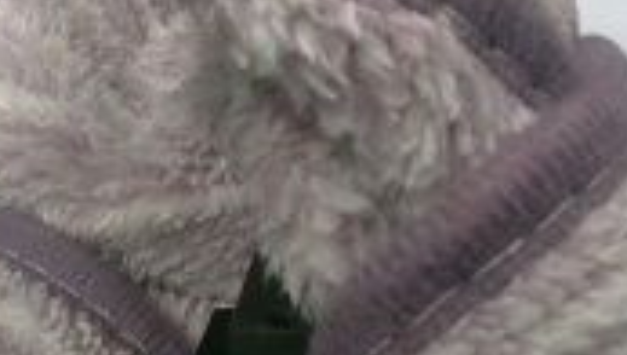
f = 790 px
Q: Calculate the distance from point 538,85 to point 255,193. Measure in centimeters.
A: The distance is about 3.0 centimeters.
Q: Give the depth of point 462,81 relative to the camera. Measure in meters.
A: The depth is 0.071 meters.
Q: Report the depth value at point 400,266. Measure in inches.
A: It's roughly 2.8 inches from the lens.
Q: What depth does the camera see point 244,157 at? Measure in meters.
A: Roughly 0.082 meters.
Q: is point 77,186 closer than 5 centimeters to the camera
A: No
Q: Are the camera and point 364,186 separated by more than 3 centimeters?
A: Yes
